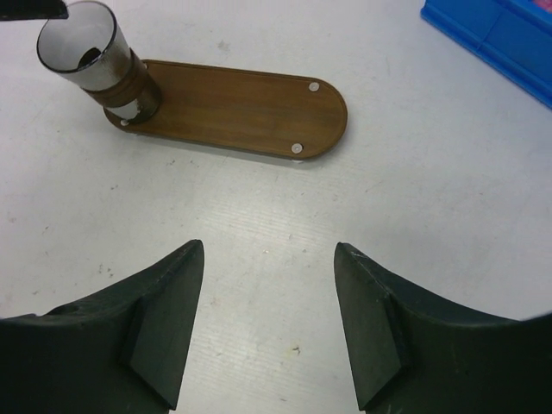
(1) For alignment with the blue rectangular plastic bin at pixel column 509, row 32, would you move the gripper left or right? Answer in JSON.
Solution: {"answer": "right"}
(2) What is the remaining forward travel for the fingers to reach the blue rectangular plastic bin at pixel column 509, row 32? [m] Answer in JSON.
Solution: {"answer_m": 0.275}
